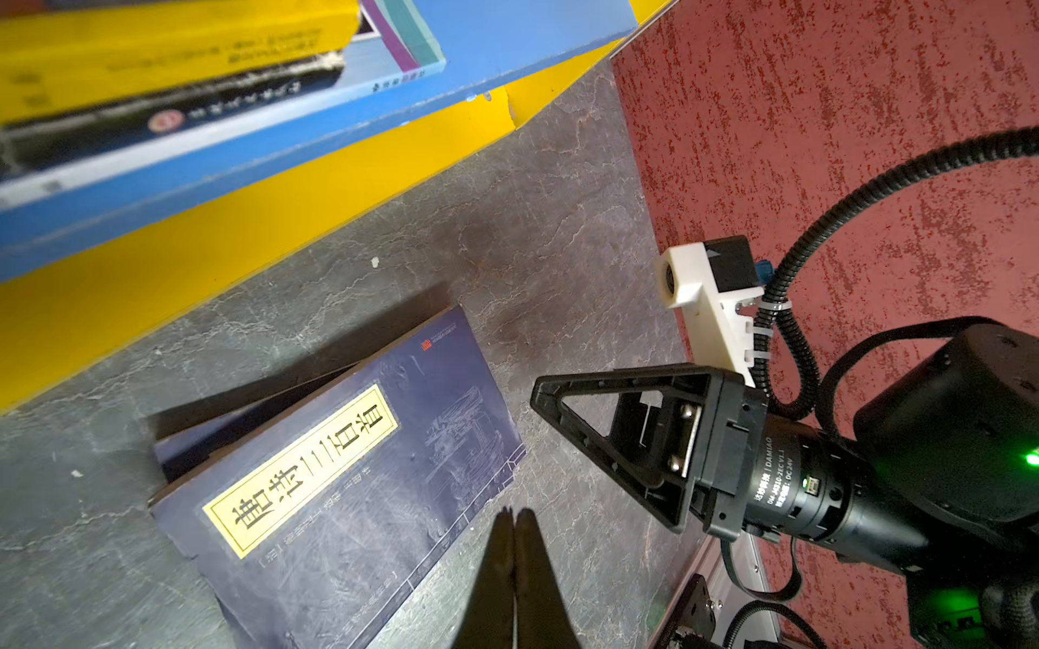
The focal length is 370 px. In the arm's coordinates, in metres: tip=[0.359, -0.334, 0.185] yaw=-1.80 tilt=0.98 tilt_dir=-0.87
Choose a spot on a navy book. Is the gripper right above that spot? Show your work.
Navy book: at (315, 519)
Going straight down, the gripper lands at: (335, 479)
Gap right in the picture ≈ -0.007 m
Gap up in the picture ≈ -0.018 m
Picture right, in the arm's axes = (cos(yaw), sin(yaw)) = (cos(-1.80), sin(-1.80)) = (-0.227, -0.974)
Picture up, in the arm's axes = (-sin(yaw), cos(yaw)) = (0.974, -0.227)
Move = gap right × picture right + gap up × picture up = -0.007 × (-0.227, -0.974) + (-0.018) × (0.974, -0.227) = (-0.016, 0.011) m
Goal = tip + move = (0.359, -0.334) + (-0.016, 0.011) = (0.343, -0.323) m
Distance to move = √((-0.016)² + 0.011²) = 0.019 m
Lined up (within 0.02 m)? 0.019 < 0.02, so yes
